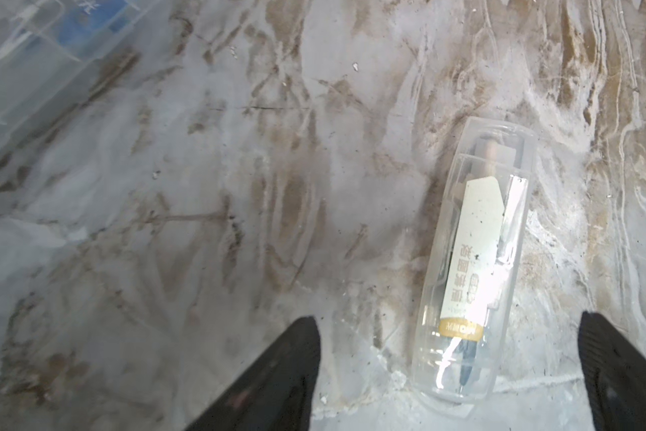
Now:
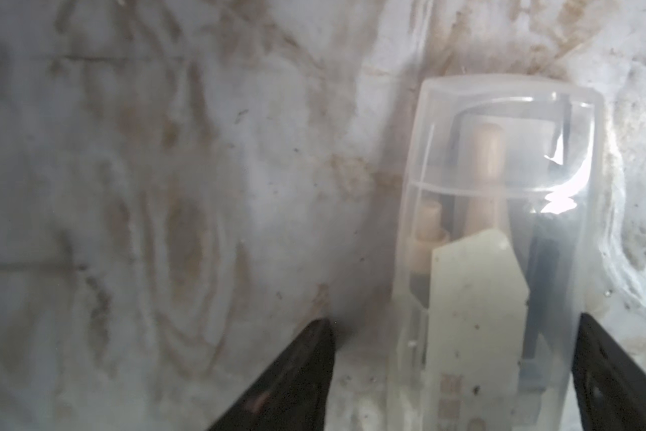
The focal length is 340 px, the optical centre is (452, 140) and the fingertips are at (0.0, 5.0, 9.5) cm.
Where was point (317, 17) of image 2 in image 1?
[371, 92]
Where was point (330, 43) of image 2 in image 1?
[376, 102]
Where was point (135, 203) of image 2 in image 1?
[270, 179]
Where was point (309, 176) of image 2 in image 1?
[362, 164]
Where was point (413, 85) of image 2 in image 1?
[413, 120]
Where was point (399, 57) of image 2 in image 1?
[406, 109]
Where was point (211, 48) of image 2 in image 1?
[322, 103]
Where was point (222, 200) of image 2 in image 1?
[316, 176]
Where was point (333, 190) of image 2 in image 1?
[373, 170]
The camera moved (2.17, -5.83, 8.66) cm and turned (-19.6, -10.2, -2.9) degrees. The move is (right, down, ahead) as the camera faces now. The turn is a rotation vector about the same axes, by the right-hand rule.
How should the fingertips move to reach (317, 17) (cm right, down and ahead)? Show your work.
Same point in image 1: (371, 92)
Lens distortion: small
With the camera's turn undone = (371, 92) rotated by (19.6, 10.2, 2.9) degrees = (434, -38)
Disparity in x = 434 - 317 = 117 px
Pixels from centre = 434 - 452 = -18 px
Depth = (focal length · move right - pixels from centre · move ahead) / disparity = (340 · 2.17 - (-18) · 8.66) / 117 = (737.8 - (-155.88)) / 117 = 893.68 / 117 = 7.6 cm
Right of the camera ≈ -3.0 cm
Down from the camera ≈ -2.6 cm
Offset = (right, down, depth) - fingertips = (-3.0, -2.6, 7.6) - (0.0, 5.0, 9.5) = (-3.0, -7.6, -1.9) cm
Would closing now pinch that exact spot? no
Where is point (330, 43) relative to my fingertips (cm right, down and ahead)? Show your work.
Same point in image 1: (376, 102)
Lens distortion: small
With the camera's turn undone = (376, 102) rotated by (19.6, 10.2, 2.9) degrees = (439, -26)
Disparity in x = 439 - 330 = 109 px
Pixels from centre = 439 - 452 = -13 px
Depth = (focal length · move right - pixels from centre · move ahead) / disparity = (340 · 2.17 - (-13) · 8.66) / 109 = (737.8 - (-112.58)) / 109 = 850.38 / 109 = 7.8 cm
Right of the camera = (x - centre x) · depth / focal length = (330 - 452) · 7.8 / 340 = -2.8 cm
Down from the camera = (y - centre y) · depth / focal length = (43 - 140) · 7.8 / 340 = -2.2 cm
Offset = (right, down, depth) - fingertips = (-2.8, -2.2, 7.8) - (0.0, 5.0, 9.5) = (-2.8, -7.2, -1.7) cm
Would closing now pinch that exact spot? no
